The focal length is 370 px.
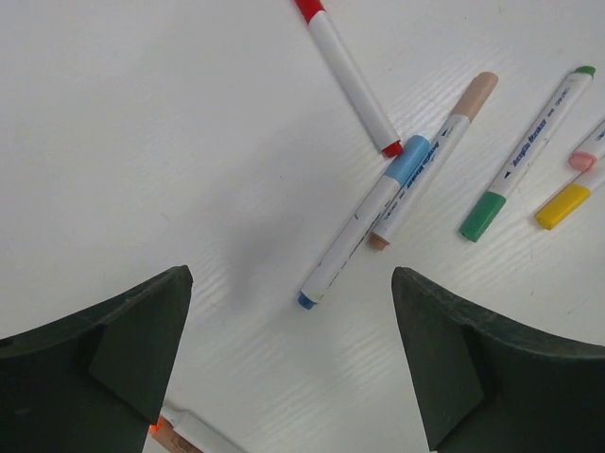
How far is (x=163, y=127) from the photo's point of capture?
216 mm

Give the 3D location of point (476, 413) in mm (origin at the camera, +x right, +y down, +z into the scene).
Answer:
(36, 38, 77)

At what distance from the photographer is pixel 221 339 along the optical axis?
8.95 inches

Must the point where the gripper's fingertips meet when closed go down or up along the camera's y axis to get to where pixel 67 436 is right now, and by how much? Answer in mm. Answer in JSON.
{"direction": "down", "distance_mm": 26}

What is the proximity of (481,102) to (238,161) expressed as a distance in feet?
0.48

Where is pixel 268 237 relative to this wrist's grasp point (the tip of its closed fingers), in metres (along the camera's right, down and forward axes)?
(-0.016, -0.013, 0.074)

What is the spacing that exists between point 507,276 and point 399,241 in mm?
72

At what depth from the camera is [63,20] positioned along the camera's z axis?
210mm

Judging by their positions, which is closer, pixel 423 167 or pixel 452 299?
pixel 452 299

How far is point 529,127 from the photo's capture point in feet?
0.73

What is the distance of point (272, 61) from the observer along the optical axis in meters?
0.21

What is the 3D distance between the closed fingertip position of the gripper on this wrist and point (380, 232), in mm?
85

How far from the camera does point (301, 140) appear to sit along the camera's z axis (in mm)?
219

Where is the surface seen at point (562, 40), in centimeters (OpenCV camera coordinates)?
(15.4, -11.5, 21.9)

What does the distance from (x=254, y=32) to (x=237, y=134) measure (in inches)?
2.35

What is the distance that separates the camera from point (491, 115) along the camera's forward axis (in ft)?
0.72

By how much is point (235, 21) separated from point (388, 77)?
0.312ft

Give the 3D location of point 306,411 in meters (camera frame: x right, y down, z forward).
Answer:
(0.001, 0.113, 0.232)

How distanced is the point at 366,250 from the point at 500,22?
15.7 centimetres

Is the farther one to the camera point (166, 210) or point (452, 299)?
point (166, 210)

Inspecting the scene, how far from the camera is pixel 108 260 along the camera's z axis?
22.2 cm

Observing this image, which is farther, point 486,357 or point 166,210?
point 166,210

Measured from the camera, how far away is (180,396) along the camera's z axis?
22.9cm

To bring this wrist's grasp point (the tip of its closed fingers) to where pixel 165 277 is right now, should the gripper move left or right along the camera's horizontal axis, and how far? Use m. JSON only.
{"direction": "left", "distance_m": 0.041}

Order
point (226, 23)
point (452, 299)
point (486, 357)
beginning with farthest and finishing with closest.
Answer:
point (226, 23) > point (452, 299) > point (486, 357)

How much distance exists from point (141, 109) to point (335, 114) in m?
0.11

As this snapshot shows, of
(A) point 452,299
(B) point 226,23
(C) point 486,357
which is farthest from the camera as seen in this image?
(B) point 226,23
